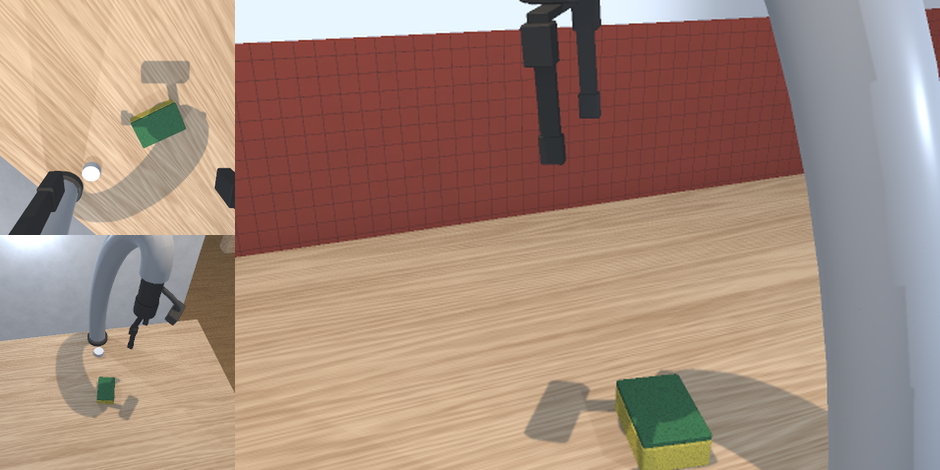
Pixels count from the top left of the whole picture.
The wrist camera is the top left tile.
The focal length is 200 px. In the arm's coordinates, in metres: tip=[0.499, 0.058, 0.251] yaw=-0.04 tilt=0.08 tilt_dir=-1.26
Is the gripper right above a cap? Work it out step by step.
Cap: pixel (91, 171)
Spot straight below the gripper: (124, 89)
Gap right in the image ~ -0.080 m
Gap up in the image ~ -0.183 m
Image right, in the arm's axes = (cos(yaw), sin(yaw)) = (cos(-0.04), sin(-0.04)) = (0.999, -0.040)
Image up, in the arm's axes = (-sin(yaw), cos(yaw)) = (0.040, 0.999)
Move = gap right * image right + gap up * image up = -0.080 * (0.999, -0.040) + (-0.183) * (0.040, 0.999) = (-0.087, -0.180) m
Goal = tip + move = (0.499, 0.058) + (-0.087, -0.180) = (0.412, -0.122) m
Distance to move = sqrt((-0.087)**2 + (-0.180)**2) = 0.200 m
Lined up (within 0.02 m)? 0.200 >= 0.02, so no
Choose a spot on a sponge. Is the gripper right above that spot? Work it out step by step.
Sponge: pixel (158, 123)
Spot straight below the gripper: (124, 89)
Gap right in the image ~ 0.067 m
Gap up in the image ~ -0.063 m
Image right, in the arm's axes = (cos(yaw), sin(yaw)) = (cos(-0.04), sin(-0.04)) = (0.999, -0.040)
Image up, in the arm's axes = (-sin(yaw), cos(yaw)) = (0.040, 0.999)
Move = gap right * image right + gap up * image up = 0.067 * (0.999, -0.040) + (-0.063) * (0.040, 0.999) = (0.064, -0.066) m
Goal = tip + move = (0.499, 0.058) + (0.064, -0.066) = (0.563, -0.008) m
Distance to move = sqrt(0.064**2 + (-0.066)**2) = 0.092 m
Lined up (within 0.02 m)? 0.092 >= 0.02, so no
